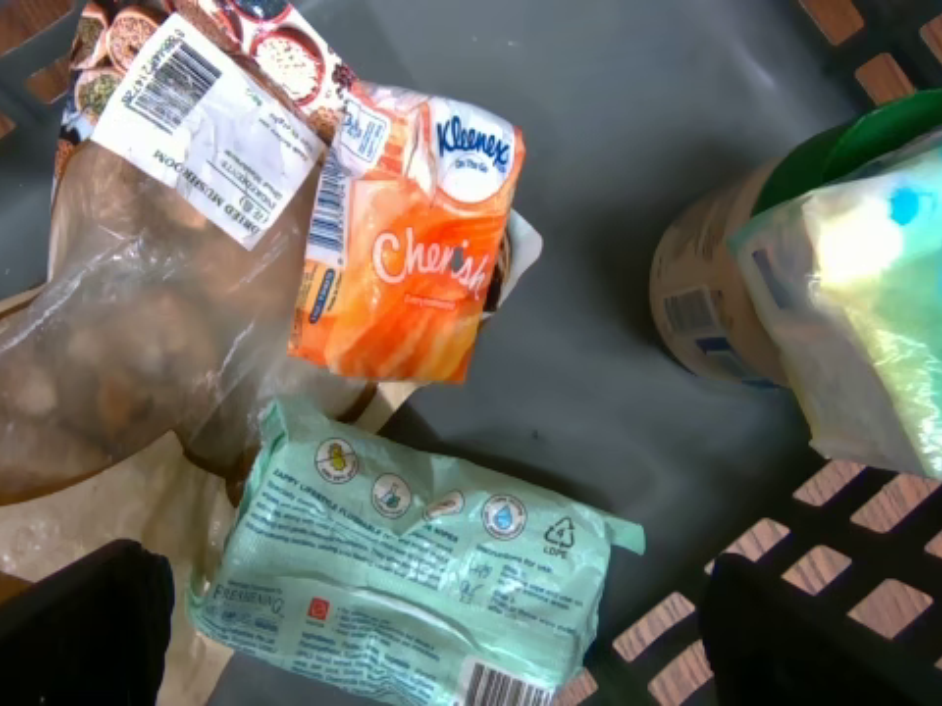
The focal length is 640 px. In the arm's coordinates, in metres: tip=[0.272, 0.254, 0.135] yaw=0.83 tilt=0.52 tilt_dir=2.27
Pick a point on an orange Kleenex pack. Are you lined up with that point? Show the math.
Orange Kleenex pack: at (424, 159)
Where the gripper would land: (403, 490)
Offset right in the picture ≈ 0.003 m
Offset up in the picture ≈ 0.086 m
Picture right, in the arm's axes = (cos(yaw), sin(yaw)) = (cos(0.83), sin(0.83)) = (0.675, 0.738)
Picture up, in the arm's axes = (-sin(yaw), cos(yaw)) = (-0.738, 0.675)
Move = offset right · picture right + offset up · picture up = 0.003 · (0.675, 0.738) + 0.086 · (-0.738, 0.675) = (-0.061, 0.060) m
Goal = tip + move = (0.272, 0.254) + (-0.061, 0.060) = (0.211, 0.314) m
Length of the move = √((-0.061)² + 0.060²) = 0.086 m
Lined up (within 0.02 m)? 0.086 ≥ 0.02, so no
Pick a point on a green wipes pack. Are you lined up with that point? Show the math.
Green wipes pack: at (409, 587)
Where the gripper would land: (403, 490)
Offset right in the picture ≈ 0.002 m
Offset up in the picture ≈ -0.026 m
Picture right, in the arm's axes = (cos(yaw), sin(yaw)) = (cos(0.83), sin(0.83)) = (0.675, 0.738)
Picture up, in the arm's axes = (-sin(yaw), cos(yaw)) = (-0.738, 0.675)
Move = offset right · picture right + offset up · picture up = 0.002 · (0.675, 0.738) + (-0.026) · (-0.738, 0.675) = (0.021, -0.016) m
Goal = tip + move = (0.272, 0.254) + (0.021, -0.016) = (0.293, 0.238) m
Length of the move = √(0.021² + (-0.016)²) = 0.026 m
Lined up (within 0.02 m)? 0.026 ≥ 0.02, so no
